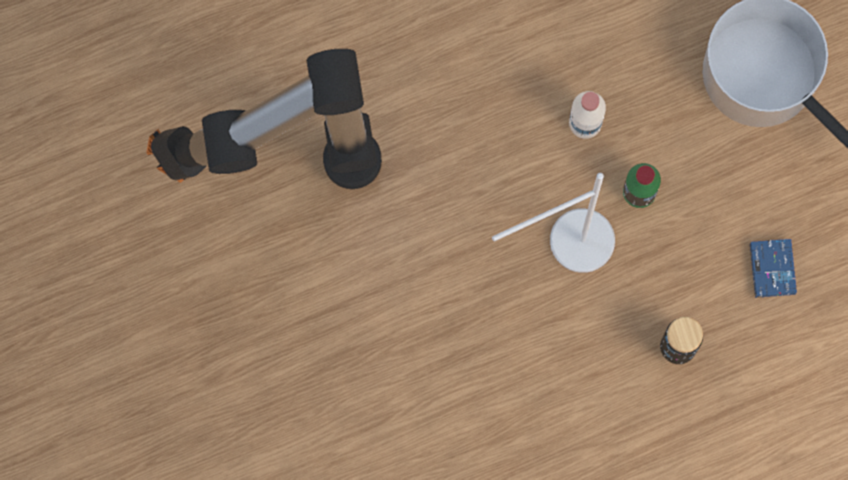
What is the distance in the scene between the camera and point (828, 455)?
422.6 cm

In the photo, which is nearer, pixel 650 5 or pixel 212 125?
pixel 212 125

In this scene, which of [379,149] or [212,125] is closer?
[212,125]

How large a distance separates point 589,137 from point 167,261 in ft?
2.444

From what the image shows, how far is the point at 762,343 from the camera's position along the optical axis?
167.94 inches

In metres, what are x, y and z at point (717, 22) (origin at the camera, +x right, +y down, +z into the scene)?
(0.490, -0.363, 4.262)

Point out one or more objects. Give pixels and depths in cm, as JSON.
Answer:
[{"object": "jar", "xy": [681, 340], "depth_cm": 413.9}, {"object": "pot", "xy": [768, 65], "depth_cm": 436.1}]

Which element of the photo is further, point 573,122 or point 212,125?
point 573,122

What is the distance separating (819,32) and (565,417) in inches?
30.36

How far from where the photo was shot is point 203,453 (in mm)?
4231

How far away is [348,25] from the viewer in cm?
438.3

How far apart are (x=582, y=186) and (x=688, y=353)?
0.362m

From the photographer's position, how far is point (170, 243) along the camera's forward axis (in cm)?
430.5

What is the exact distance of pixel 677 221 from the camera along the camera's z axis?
4309mm

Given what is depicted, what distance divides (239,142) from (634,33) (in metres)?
0.831

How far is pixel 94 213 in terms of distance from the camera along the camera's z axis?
431.6cm

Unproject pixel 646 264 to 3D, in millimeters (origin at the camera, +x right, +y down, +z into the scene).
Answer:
(375, 41, 4294)

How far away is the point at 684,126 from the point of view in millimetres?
4344
